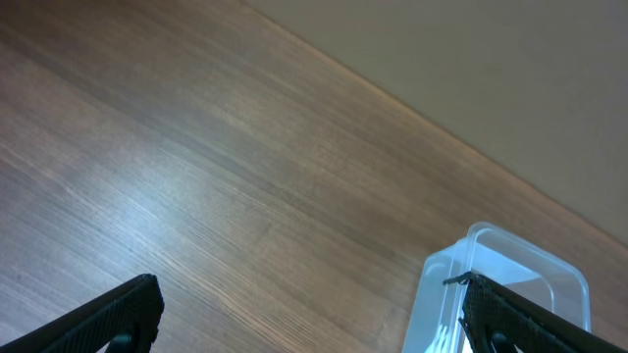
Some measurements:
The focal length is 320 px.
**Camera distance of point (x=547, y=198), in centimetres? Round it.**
49 centimetres

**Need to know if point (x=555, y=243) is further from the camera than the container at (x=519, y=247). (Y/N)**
Y

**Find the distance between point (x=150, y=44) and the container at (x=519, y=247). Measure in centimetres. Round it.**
52 centimetres

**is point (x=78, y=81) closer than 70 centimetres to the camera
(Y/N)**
Y

